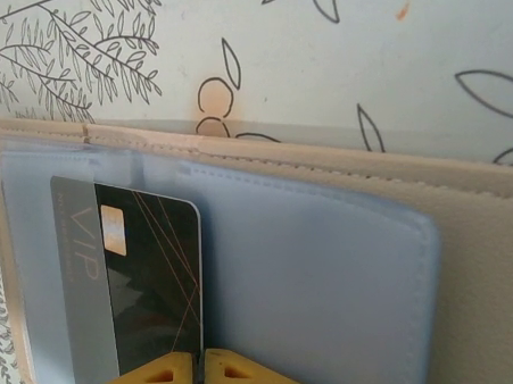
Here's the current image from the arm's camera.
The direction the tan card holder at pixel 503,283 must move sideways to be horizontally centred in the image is left.
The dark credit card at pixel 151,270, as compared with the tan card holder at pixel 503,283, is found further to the left in the image.
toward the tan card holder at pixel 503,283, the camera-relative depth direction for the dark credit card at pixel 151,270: closer
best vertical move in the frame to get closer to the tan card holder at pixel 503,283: up
